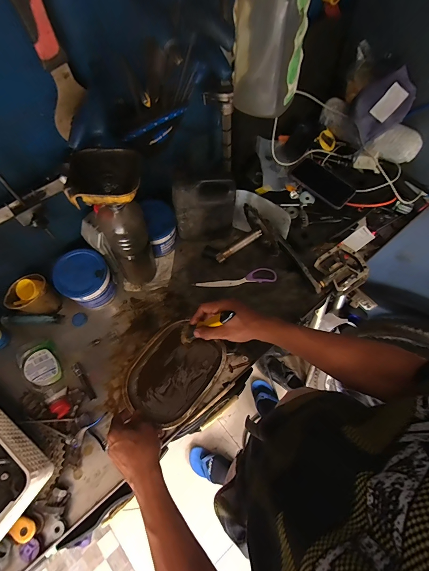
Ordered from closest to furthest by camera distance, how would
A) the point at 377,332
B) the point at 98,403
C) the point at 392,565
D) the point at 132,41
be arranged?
the point at 392,565
the point at 132,41
the point at 98,403
the point at 377,332

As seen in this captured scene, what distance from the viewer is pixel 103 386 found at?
57.0cm

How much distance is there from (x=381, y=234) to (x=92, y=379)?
75.7 centimetres

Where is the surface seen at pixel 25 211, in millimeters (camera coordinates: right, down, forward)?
(-288, -113, 429)

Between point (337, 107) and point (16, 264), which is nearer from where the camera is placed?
point (16, 264)

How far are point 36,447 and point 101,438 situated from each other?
0.104 metres

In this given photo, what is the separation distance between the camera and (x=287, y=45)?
8.97 inches

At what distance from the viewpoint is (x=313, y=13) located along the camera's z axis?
596 mm

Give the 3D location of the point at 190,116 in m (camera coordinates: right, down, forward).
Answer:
(-0.047, -0.337, 0.559)

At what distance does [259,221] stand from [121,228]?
29.5 cm

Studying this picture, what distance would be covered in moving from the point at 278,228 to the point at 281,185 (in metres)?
0.130

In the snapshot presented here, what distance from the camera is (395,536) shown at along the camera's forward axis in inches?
7.87

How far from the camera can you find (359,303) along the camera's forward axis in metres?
1.232

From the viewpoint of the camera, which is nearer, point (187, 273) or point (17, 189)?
point (17, 189)

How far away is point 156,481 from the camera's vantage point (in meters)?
0.402

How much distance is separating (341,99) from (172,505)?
2.989 feet

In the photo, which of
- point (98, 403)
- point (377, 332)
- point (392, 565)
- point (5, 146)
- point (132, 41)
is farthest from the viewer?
point (377, 332)

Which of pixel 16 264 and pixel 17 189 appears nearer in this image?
pixel 17 189

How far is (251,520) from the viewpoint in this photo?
0.377 metres

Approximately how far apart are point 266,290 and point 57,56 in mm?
529

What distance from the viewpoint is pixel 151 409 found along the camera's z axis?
0.551m

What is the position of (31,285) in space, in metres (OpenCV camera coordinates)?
(-0.355, 0.000, 0.545)

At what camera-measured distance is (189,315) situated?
64.2cm
